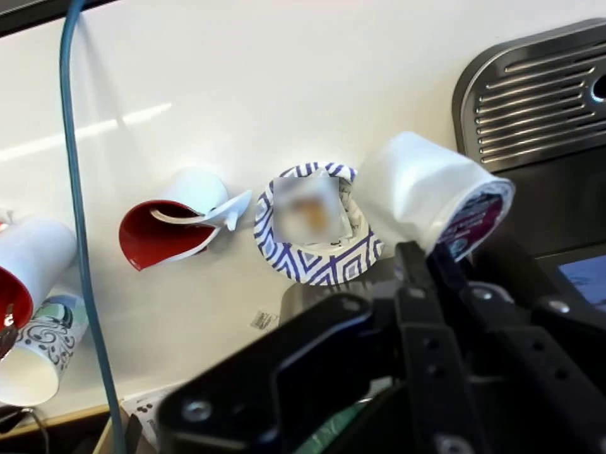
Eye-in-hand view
Which is the far one, the spot at pixel (537, 85) or the spot at pixel (433, 235)? the spot at pixel (537, 85)
Tell me how far into the scene the spot at pixel (132, 202) sits, measured from the camera. (Unit: mm) No need to be exact. about 552mm
Please verify whether the lens is less than 200mm from the spot at pixel (418, 182). yes
Work out whether the spot at pixel (387, 137) or the spot at pixel (406, 338) is the more distant one. the spot at pixel (387, 137)
Less than 700mm from the camera: is that where the spot at pixel (93, 28) is? yes
How far is the spot at pixel (387, 137) to the spot at pixel (433, 235) (mm)? No need to be exact. about 369mm
